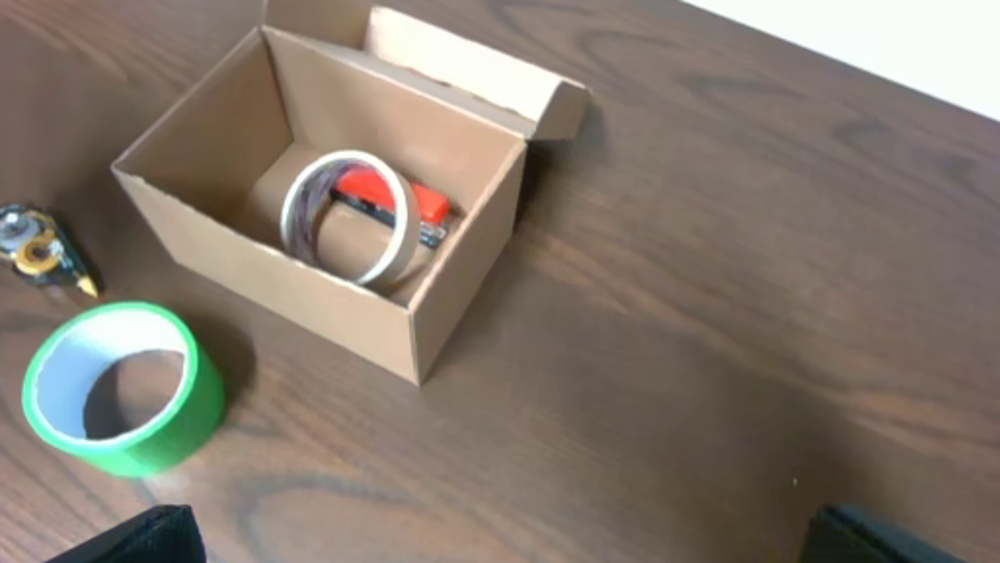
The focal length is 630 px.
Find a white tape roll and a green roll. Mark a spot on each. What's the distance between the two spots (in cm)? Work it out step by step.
White tape roll: at (295, 211), depth ≈ 41.7 cm
Green roll: at (154, 441), depth ≈ 33.4 cm
Gap in the image plane ≈ 14.5 cm
Depth gap = 41.7 − 33.4 = 8.3 cm
Total distance = √(gap in the image plane² + depth gap²) = √(14.5² + 8.3²) = 16.7 cm
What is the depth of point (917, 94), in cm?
56.1
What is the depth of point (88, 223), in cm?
43.9
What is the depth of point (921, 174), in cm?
51.6
